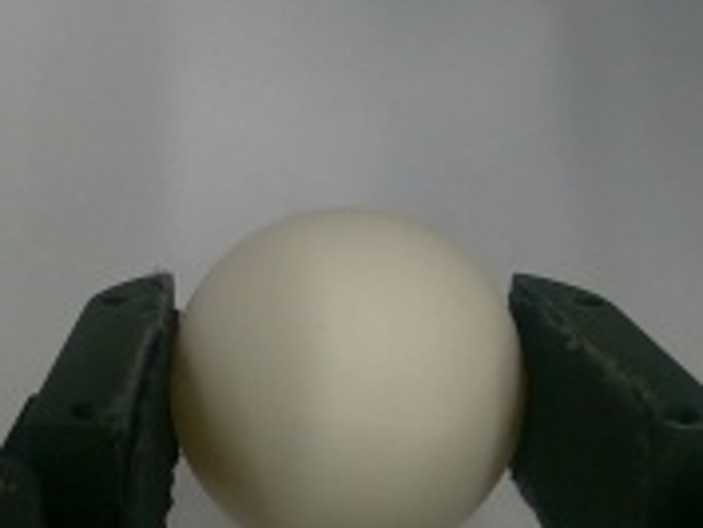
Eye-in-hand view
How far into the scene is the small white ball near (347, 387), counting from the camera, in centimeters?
7.3
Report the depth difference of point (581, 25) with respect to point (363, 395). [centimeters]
9.1
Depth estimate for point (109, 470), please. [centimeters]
6.5
